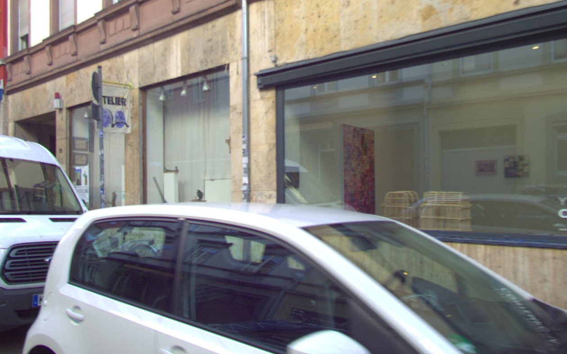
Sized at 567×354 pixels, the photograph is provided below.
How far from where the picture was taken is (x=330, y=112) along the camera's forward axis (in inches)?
329

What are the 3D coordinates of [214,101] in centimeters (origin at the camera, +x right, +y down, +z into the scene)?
(-135, -142, 859)

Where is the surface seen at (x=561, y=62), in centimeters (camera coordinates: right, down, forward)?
(534, -215, 943)

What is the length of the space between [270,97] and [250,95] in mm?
441

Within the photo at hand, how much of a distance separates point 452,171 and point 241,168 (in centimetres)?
554

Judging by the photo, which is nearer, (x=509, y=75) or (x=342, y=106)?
(x=342, y=106)

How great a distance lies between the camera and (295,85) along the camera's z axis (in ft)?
21.5

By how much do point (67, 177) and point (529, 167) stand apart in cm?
869

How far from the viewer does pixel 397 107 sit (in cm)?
1099

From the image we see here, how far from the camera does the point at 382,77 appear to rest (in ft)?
21.2

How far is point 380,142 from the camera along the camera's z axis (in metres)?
10.2

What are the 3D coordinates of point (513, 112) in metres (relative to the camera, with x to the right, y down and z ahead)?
(4.68, -1.28, 9.86)

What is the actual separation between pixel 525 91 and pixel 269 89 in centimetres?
584

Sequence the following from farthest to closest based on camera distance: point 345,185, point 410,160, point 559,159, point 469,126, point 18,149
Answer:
1. point 410,160
2. point 469,126
3. point 559,159
4. point 345,185
5. point 18,149

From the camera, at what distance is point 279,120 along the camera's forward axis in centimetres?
675

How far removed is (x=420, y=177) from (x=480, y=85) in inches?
90.0

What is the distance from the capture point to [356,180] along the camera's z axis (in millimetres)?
9046

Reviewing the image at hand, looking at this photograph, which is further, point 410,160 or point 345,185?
point 410,160

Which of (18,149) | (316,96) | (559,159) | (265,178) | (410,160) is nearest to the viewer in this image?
(18,149)

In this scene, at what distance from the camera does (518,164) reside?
982 centimetres

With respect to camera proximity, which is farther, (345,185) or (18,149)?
(345,185)

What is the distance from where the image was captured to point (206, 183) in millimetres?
8601

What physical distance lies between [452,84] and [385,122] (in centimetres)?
172
